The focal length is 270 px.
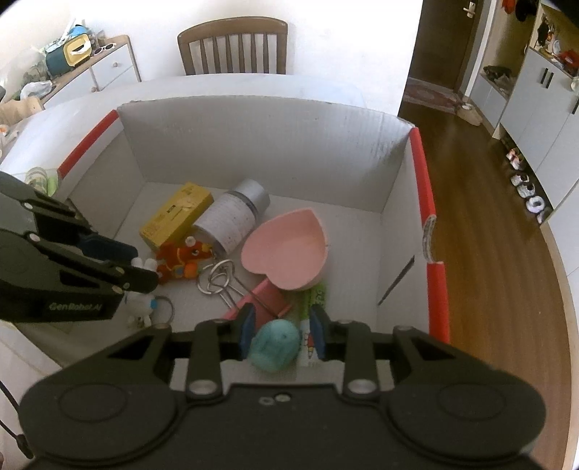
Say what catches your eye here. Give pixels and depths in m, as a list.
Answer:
- teal egg toy [276, 346]: 0.171 m

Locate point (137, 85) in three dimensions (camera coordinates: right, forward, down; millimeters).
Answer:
(-341, 474, -379)

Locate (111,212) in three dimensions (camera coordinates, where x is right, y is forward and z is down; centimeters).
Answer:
(-17.7, 23.4, -3.6)

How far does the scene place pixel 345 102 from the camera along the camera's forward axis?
38.7 centimetres

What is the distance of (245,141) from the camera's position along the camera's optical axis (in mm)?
225

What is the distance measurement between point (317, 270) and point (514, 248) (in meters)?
1.59

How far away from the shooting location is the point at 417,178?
0.15 m

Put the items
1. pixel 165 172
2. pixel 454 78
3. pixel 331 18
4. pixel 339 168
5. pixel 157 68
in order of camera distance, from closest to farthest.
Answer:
pixel 339 168
pixel 165 172
pixel 331 18
pixel 157 68
pixel 454 78

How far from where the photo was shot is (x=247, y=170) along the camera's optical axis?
0.828ft

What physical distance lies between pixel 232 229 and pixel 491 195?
179.7 cm

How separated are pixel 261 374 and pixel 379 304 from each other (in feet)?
0.35

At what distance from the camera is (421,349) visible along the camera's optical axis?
0.255ft

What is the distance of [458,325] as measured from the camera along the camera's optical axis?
926 millimetres

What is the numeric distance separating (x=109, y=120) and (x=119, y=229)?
117mm

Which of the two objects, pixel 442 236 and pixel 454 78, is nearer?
pixel 442 236

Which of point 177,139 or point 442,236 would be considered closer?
point 177,139

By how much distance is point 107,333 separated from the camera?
19.3 centimetres

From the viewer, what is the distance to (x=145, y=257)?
0.767 feet
